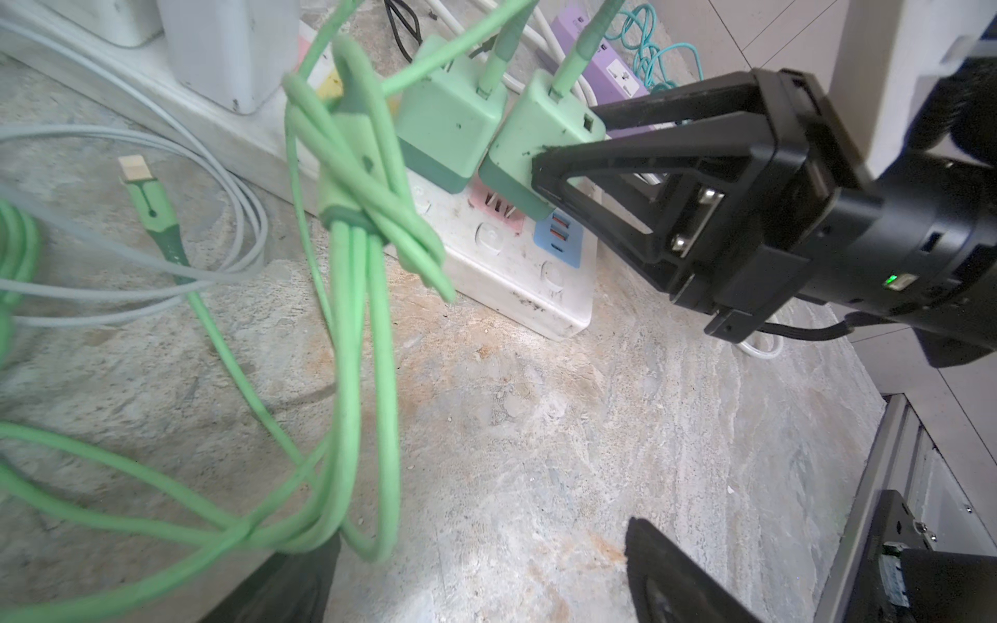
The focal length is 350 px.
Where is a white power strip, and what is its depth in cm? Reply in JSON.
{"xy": [500, 269], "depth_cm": 18.2}
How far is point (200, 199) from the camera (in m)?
0.15
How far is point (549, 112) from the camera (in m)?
0.14
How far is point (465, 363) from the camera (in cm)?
18.9
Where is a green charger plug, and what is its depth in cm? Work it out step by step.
Position in the image: (552, 120)
Endpoints: (532, 77), (605, 129)
Size in pixels = √((605 - 532)² + (129 - 77)²) = 90 px
Real size ≈ 3.8 cm
Depth = focal length · real size / size in pixels = 350 · 3.8 / 90 = 14.8 cm
